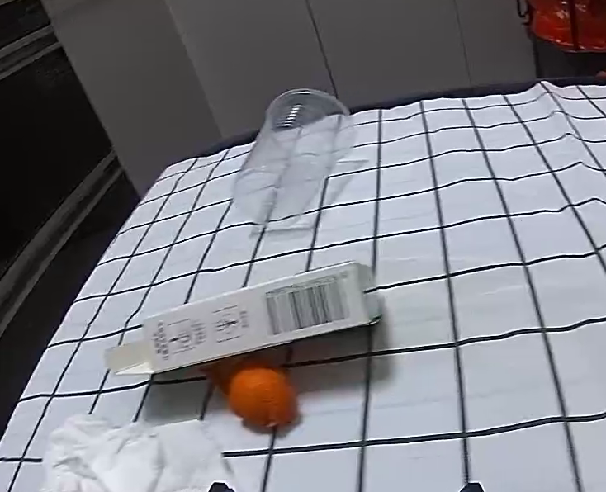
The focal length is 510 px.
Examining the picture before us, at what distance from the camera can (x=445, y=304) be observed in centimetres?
23.2

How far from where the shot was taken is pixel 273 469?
18.7cm

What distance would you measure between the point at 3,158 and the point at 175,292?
0.545m

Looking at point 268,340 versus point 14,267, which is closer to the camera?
point 268,340

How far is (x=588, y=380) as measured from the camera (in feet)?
0.556

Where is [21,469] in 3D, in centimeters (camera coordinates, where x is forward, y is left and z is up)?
(23.3, 16.2, -11.3)

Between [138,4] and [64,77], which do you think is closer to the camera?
[64,77]

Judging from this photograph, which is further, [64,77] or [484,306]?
[64,77]

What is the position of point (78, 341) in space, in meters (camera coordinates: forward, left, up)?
(0.317, 0.152, -0.057)

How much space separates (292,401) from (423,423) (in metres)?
0.055

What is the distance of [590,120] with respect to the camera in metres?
0.358

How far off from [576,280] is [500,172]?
12.5cm

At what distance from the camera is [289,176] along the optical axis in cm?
35.7

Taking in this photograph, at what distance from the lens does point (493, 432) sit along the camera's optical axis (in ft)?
0.548

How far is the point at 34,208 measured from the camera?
726mm

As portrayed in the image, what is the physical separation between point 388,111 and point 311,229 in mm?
195

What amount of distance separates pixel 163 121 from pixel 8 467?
102.8cm

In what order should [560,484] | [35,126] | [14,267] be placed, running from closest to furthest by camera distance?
[560,484] < [14,267] < [35,126]

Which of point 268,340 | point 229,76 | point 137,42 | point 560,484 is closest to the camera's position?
point 560,484

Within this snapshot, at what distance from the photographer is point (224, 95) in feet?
4.579

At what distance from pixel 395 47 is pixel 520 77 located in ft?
1.083

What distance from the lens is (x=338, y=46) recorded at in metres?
1.270

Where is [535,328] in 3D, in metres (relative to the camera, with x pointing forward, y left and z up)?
(0.201, -0.100, -0.032)
